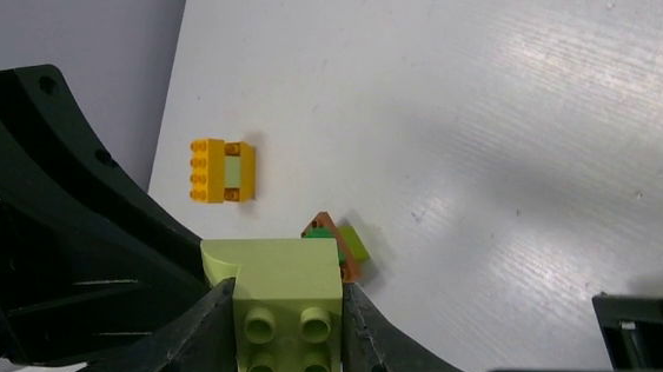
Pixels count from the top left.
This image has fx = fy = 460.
Prompt: Which way should the wrist camera pan, left or right, to push the yellow lego at (223,167) out of the image soonest?
Response: Right.

Prompt: If both were identical tools, which would look smaller to this wrist camera, the yellow lego at (223,167) or the green brick at (289,285)?
Response: The yellow lego.

Prompt: If this image were split down the middle into two tiles, which tile would hold the yellow lego at (223,167), right or left?
Response: Left.

